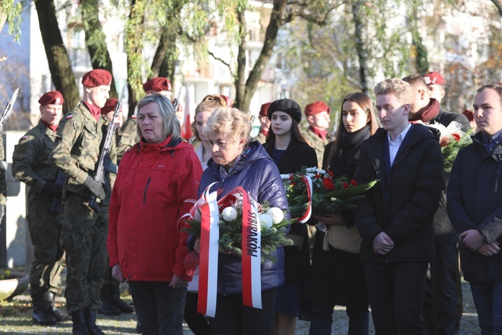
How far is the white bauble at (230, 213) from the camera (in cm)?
485.9
